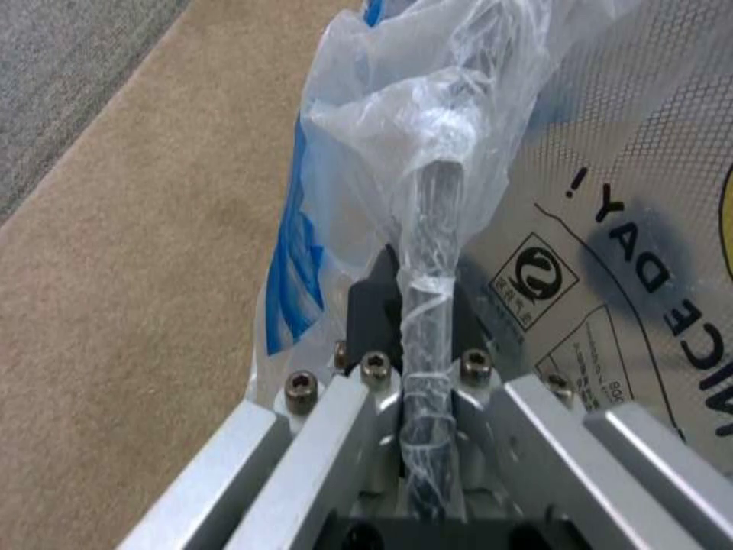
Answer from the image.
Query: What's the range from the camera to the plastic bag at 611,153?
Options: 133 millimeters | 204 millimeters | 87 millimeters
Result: 204 millimeters
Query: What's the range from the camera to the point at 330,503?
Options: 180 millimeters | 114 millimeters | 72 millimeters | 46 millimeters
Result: 72 millimeters
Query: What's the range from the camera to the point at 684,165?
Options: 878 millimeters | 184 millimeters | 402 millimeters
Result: 184 millimeters
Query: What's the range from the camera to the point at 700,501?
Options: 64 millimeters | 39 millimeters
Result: 64 millimeters
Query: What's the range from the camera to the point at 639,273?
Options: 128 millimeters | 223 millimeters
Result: 223 millimeters
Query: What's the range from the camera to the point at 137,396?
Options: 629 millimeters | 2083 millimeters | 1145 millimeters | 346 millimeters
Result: 346 millimeters
